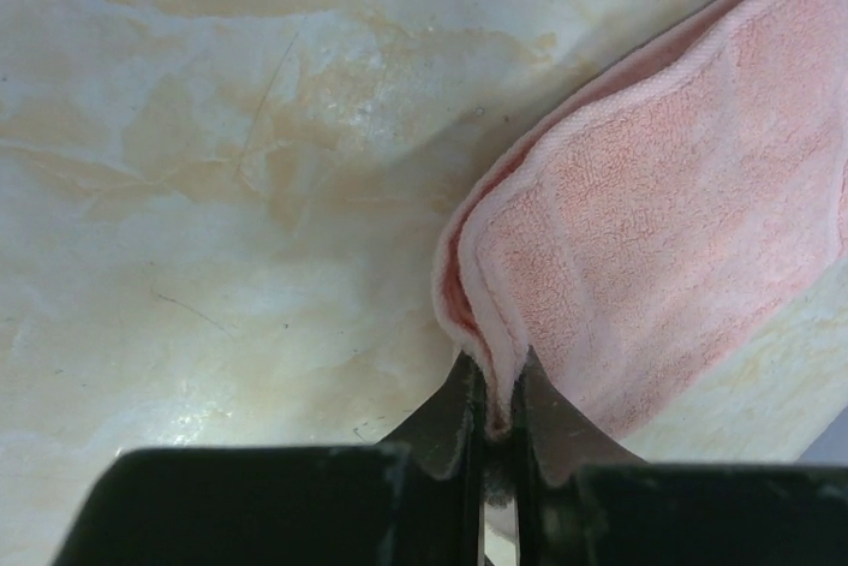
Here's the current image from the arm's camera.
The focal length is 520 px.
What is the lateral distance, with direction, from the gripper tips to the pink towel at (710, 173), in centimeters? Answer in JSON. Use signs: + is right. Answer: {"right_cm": 7.9}
